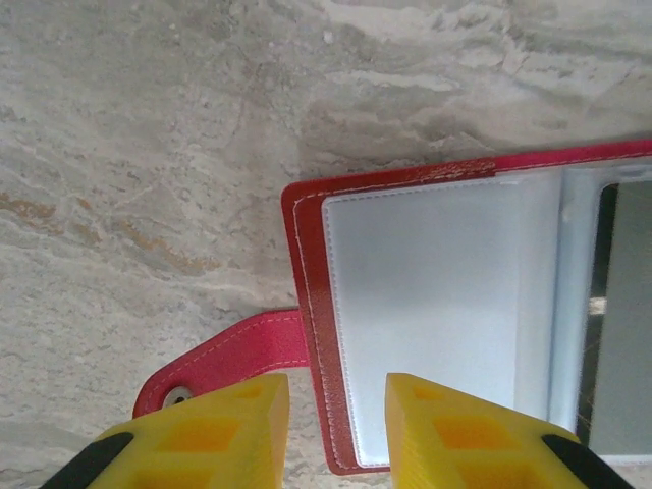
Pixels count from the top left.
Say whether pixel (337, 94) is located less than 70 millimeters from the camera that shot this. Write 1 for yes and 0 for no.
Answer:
0
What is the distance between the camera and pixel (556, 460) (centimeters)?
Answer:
about 5.6 centimeters
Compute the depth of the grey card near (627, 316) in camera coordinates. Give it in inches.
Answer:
about 4.3 inches
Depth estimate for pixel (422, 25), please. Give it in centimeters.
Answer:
about 9.9 centimeters
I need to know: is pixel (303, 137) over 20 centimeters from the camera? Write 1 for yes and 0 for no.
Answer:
0
